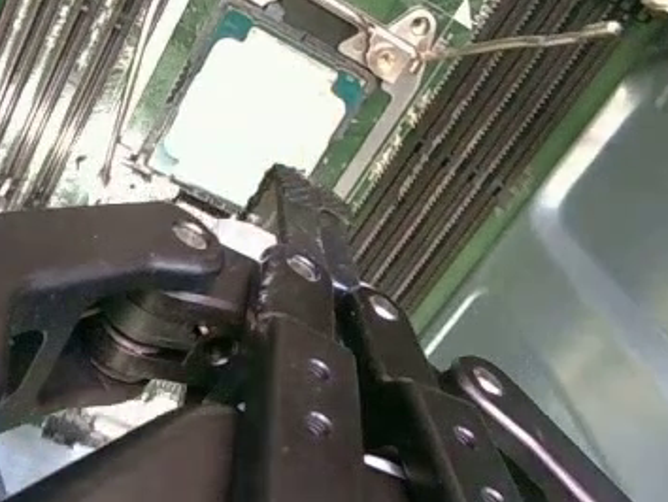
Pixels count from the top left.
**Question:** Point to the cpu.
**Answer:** x=251, y=116

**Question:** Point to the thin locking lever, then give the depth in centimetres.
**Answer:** x=531, y=38, 21.3 centimetres

